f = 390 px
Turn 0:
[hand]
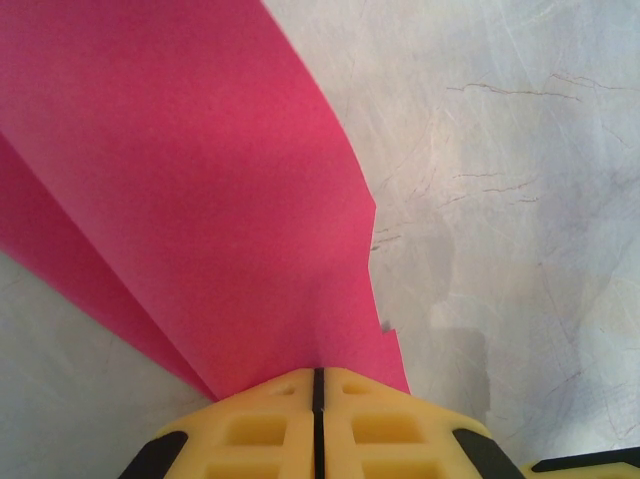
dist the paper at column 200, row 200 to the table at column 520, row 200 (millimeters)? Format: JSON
{"value_mm": 108}
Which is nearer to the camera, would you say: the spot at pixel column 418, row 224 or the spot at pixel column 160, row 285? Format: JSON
{"value": "spot at pixel column 160, row 285"}
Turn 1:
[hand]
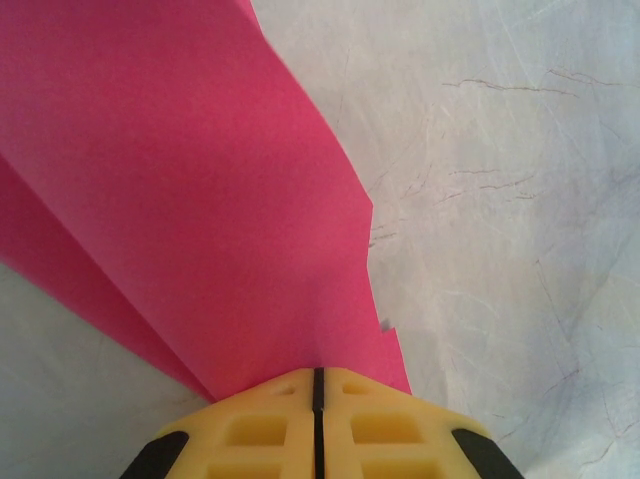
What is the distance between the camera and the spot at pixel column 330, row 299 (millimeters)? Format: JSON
{"value_mm": 93}
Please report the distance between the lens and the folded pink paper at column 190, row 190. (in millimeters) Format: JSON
{"value_mm": 75}
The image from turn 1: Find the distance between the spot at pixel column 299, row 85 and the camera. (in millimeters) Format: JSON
{"value_mm": 86}
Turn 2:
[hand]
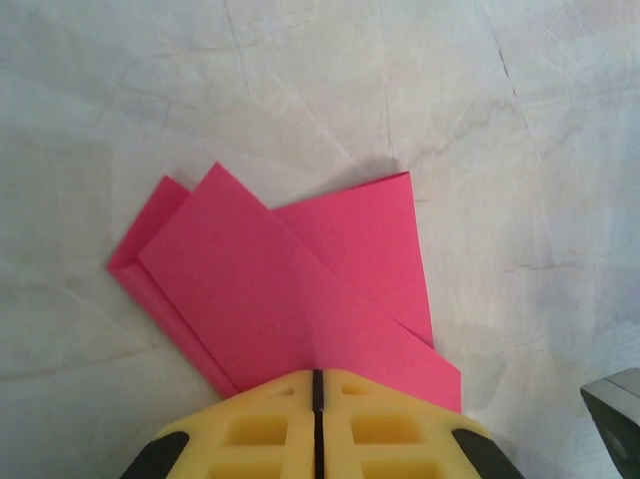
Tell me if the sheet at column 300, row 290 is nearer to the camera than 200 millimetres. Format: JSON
{"value": true}
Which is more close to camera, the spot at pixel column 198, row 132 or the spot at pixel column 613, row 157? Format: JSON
{"value": "spot at pixel column 198, row 132"}
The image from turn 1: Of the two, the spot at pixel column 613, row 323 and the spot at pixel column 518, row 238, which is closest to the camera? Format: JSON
{"value": "spot at pixel column 518, row 238"}
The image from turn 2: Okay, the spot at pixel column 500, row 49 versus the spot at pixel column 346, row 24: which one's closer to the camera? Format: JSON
{"value": "spot at pixel column 346, row 24"}
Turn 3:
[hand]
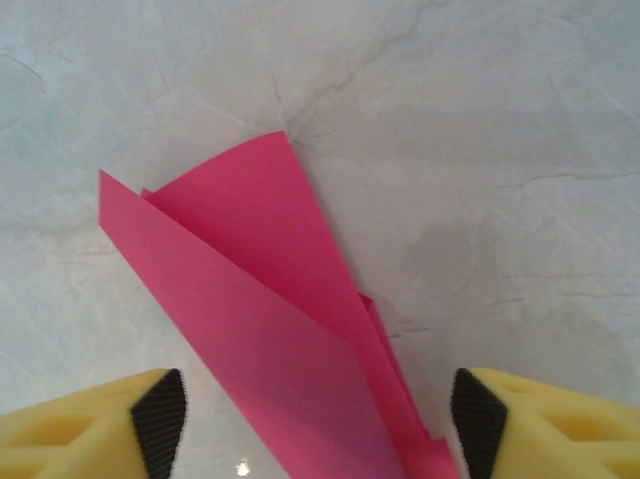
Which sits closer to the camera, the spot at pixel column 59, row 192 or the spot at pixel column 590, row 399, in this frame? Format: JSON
{"value": "spot at pixel column 590, row 399"}
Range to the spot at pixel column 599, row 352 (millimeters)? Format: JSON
{"value_mm": 101}
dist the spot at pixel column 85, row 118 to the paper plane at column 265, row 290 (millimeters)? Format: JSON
{"value_mm": 113}
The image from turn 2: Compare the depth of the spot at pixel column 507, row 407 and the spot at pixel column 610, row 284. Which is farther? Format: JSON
{"value": "spot at pixel column 610, row 284"}
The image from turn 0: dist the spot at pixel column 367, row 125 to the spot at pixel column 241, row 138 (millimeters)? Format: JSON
{"value_mm": 34}
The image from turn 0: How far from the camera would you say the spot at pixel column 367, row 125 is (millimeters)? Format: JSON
{"value_mm": 98}
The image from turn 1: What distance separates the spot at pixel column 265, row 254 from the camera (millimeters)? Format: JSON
{"value_mm": 84}
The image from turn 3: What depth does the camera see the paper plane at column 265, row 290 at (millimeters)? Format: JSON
{"value_mm": 109}
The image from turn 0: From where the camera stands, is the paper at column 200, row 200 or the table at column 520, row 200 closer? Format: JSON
{"value": "paper"}
